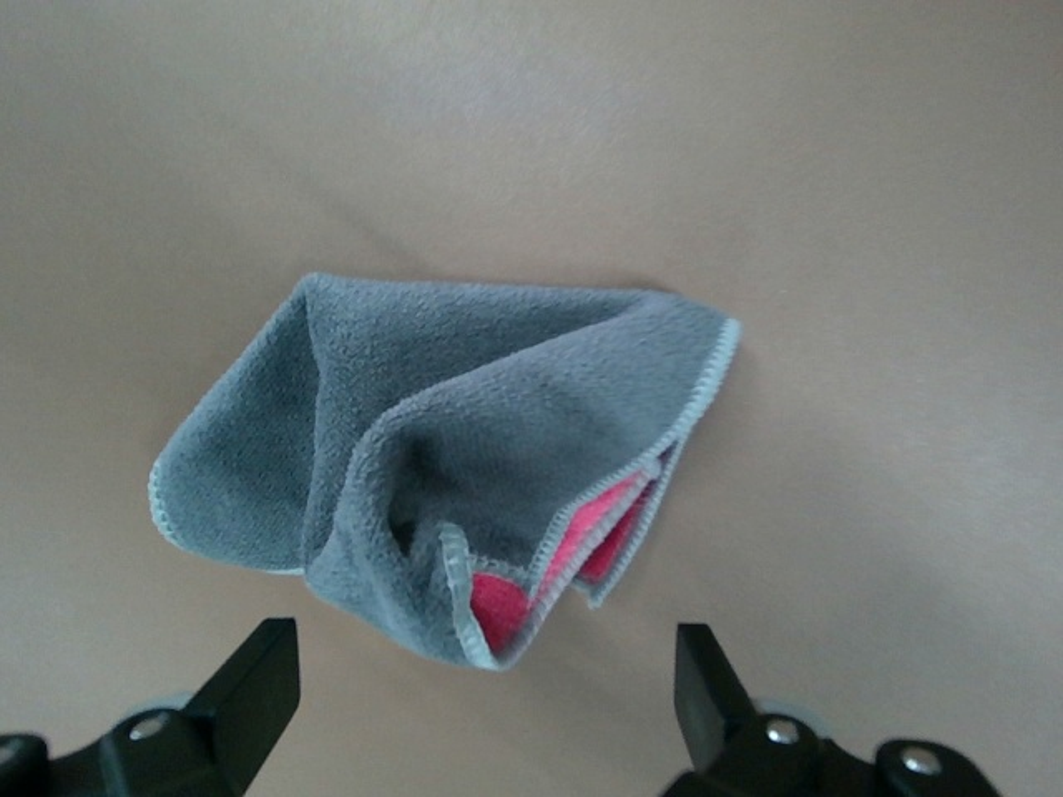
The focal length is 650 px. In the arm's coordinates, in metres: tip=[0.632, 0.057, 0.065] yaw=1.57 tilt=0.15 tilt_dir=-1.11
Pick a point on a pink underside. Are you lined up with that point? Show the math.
Pink underside: at (500, 601)
Spot straight below the gripper: (517, 567)
Error right in the image ≈ -0.005 m
Error up in the image ≈ -0.009 m
Image right, in the arm's axes = (cos(yaw), sin(yaw)) = (cos(1.57), sin(1.57)) = (0.001, 1.000)
Image up, in the arm's axes = (-sin(yaw), cos(yaw)) = (-1.000, 0.001)
Move = error right * image right + error up * image up = -0.005 * (0.001, 1.000) + (-0.009) * (-1.000, 0.001) = (0.009, -0.005) m
Goal = tip + move = (0.632, 0.057) + (0.009, -0.005) = (0.641, 0.052) m
Length of the move = sqrt(0.009^2 + (-0.005)^2) = 0.010 m
Lined up (within 0.02 m)? 0.010 < 0.02, so yes
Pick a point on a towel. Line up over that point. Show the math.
Towel: at (449, 452)
Spot straight below the gripper: (517, 567)
Error right in the image ≈ -0.014 m
Error up in the image ≈ 0.044 m
Image right, in the arm's axes = (cos(yaw), sin(yaw)) = (cos(1.57), sin(1.57)) = (0.001, 1.000)
Image up, in the arm's axes = (-sin(yaw), cos(yaw)) = (-1.000, 0.001)
Move = error right * image right + error up * image up = -0.014 * (0.001, 1.000) + 0.044 * (-1.000, 0.001) = (-0.044, -0.014) m
Goal = tip + move = (0.632, 0.057) + (-0.044, -0.014) = (0.588, 0.043) m
Length of the move = sqrt((-0.044)^2 + (-0.014)^2) = 0.046 m
Lined up before moving (within 0.02 m)? 0.046 >= 0.02, so no
